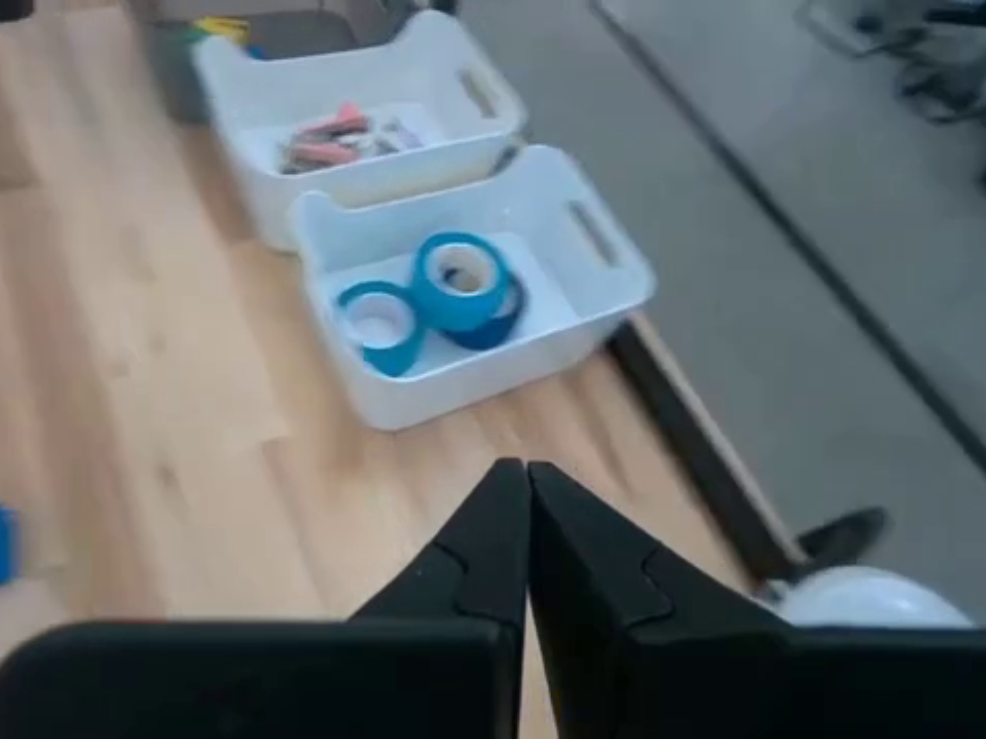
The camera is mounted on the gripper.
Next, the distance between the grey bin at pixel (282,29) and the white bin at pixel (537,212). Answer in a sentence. Going straight from the grey bin at pixel (282,29) to the white bin at pixel (537,212) covers 29.4 cm.
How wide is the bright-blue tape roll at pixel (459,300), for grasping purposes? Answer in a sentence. The span of the bright-blue tape roll at pixel (459,300) from edge to edge is 6.0 cm.
